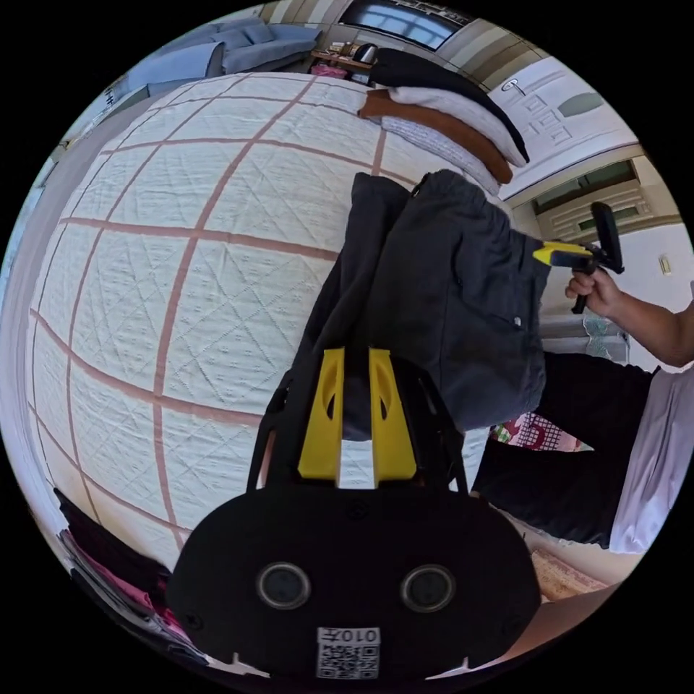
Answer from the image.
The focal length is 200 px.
the surface at column 416, row 414 camera range (meters): 0.08
depth of the surface at column 318, row 309 (meters): 0.17
the surface at column 205, row 451 distance from lens (meters): 0.14
